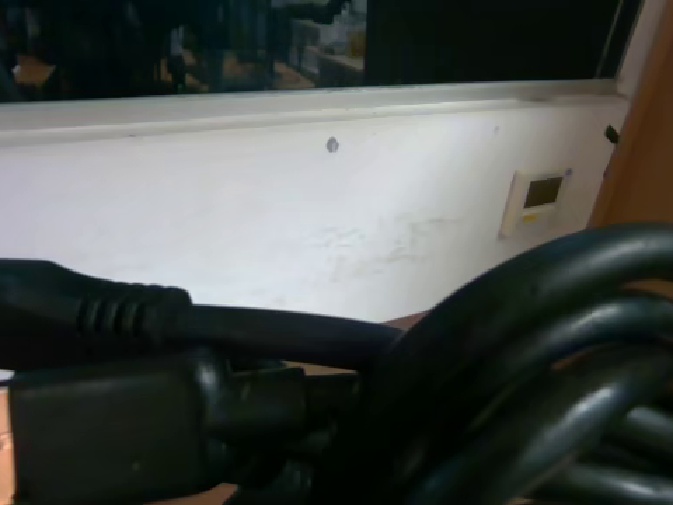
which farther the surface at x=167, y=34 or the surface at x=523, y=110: the surface at x=523, y=110
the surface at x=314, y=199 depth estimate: 631 mm
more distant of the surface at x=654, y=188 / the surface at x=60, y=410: the surface at x=654, y=188
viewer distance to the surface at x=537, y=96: 736 mm
